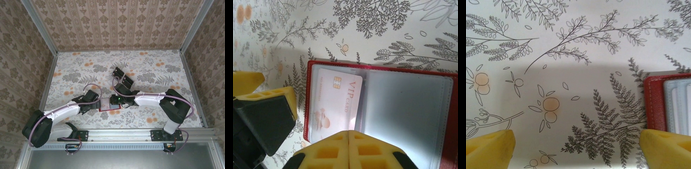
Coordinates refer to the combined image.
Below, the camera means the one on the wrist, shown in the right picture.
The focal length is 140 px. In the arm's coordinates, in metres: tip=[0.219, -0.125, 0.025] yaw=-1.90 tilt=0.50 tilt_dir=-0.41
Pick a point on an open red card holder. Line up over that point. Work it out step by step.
Open red card holder: pixel (655, 102)
Spot straight below the gripper: (581, 129)
Offset right in the image ≈ 0.056 m
Offset up in the image ≈ 0.020 m
Image right, in the arm's axes = (cos(yaw), sin(yaw)) = (cos(-1.90), sin(-1.90)) = (-0.323, -0.946)
Image up, in the arm's axes = (-sin(yaw), cos(yaw)) = (0.946, -0.323)
Move = offset right × image right + offset up × image up = 0.056 × (-0.323, -0.946) + 0.020 × (0.946, -0.323) = (0.001, -0.059) m
Goal = tip + move = (0.219, -0.125) + (0.001, -0.059) = (0.220, -0.184) m
Distance to move = √(0.001² + (-0.059)²) = 0.059 m
Already lined up (within 0.02 m)? 0.059 ≥ 0.02, so no
